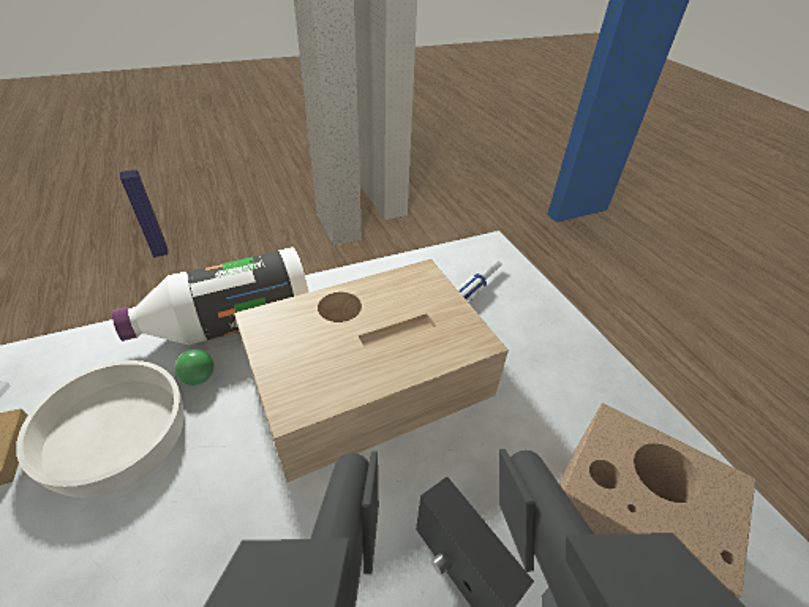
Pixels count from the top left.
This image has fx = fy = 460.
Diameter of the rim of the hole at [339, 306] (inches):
1.6 inches
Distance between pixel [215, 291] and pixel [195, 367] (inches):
2.8 inches
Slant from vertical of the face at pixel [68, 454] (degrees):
90 deg
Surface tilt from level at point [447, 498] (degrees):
0 deg
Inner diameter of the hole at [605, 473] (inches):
0.8 inches
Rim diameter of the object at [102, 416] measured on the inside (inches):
4.2 inches
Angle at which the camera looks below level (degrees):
43 deg
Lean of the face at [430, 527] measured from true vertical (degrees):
0 deg
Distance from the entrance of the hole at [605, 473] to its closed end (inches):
0.9 inches
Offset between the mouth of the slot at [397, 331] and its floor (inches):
0.2 inches
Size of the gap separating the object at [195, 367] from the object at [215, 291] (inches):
0.5 inches
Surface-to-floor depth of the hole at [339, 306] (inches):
1.3 inches
